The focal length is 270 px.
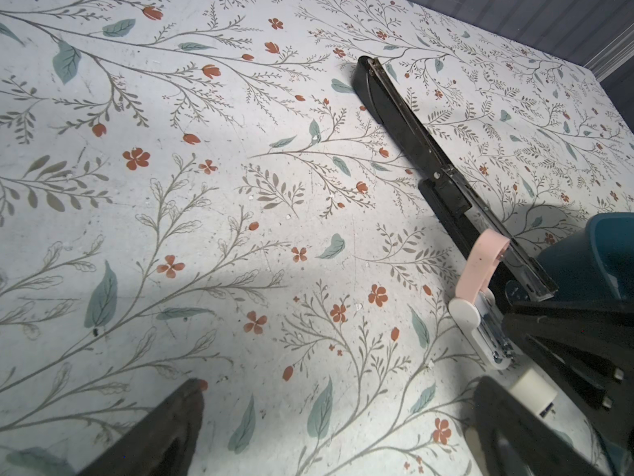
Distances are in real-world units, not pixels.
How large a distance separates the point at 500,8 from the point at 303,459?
712mm

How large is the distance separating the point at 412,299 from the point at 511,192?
0.206 meters

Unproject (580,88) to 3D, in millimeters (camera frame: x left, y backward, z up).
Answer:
(-530, -508, 280)

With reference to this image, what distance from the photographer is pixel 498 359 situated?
0.209 metres

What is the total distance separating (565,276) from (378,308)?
179 millimetres

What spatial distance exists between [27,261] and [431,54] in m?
0.467

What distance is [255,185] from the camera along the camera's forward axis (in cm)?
22.1

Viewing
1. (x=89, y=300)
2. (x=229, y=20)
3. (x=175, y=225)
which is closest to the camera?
(x=89, y=300)

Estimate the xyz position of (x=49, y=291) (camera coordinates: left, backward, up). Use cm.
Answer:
(14.4, -16.1, -2.7)

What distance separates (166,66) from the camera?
241 millimetres

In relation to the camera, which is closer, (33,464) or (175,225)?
(33,464)

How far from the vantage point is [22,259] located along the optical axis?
164 mm

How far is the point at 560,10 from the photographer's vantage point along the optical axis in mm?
499

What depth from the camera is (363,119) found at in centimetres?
28.7

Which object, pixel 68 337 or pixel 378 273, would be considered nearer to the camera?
pixel 68 337

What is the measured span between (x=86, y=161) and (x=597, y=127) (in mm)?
733

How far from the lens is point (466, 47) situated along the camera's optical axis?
1.391 ft

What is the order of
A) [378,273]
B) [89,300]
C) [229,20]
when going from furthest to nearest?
[229,20]
[378,273]
[89,300]

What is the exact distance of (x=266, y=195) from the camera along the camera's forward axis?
8.66 inches

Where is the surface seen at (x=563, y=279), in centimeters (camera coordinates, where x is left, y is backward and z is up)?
(-22.5, -23.3, -3.5)

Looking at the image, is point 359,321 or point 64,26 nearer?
point 359,321

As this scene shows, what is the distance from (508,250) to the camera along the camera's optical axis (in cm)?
23.1

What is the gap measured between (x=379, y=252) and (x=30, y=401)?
217 millimetres
